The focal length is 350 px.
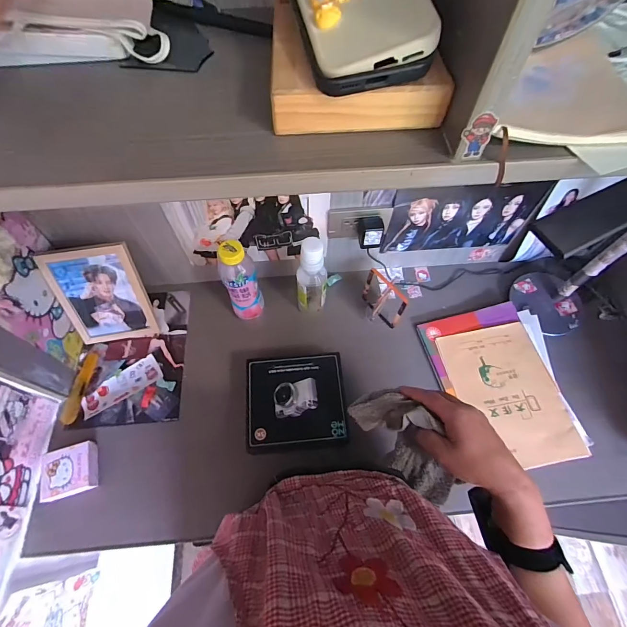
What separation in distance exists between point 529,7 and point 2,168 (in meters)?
0.40

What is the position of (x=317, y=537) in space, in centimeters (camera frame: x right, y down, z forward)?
(0.3, 18.2, 28.5)

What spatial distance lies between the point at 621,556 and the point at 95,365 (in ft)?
5.96

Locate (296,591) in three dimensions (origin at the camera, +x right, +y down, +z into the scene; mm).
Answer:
(-11, 178, 224)

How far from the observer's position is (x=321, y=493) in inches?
14.02

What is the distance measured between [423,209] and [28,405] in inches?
30.24

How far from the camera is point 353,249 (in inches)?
29.33

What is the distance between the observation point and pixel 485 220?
709 mm

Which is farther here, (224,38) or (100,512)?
(100,512)

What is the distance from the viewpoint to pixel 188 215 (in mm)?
617

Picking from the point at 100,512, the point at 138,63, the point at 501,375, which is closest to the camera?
the point at 138,63

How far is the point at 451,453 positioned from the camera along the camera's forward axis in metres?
0.40

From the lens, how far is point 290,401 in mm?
608

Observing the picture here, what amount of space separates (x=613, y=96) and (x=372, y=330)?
1.759 ft

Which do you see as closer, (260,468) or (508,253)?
(260,468)

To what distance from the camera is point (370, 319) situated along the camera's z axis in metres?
0.75

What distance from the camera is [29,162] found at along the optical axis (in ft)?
1.03

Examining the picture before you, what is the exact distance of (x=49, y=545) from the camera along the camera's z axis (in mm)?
565

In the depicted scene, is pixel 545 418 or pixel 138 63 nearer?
pixel 138 63

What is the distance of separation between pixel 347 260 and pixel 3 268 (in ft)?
1.91

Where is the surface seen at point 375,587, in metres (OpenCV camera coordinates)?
(0.041, 0.182, 0.232)

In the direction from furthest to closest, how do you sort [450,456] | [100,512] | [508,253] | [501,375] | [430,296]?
[430,296], [508,253], [501,375], [100,512], [450,456]

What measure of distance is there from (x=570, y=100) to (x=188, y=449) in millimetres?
694
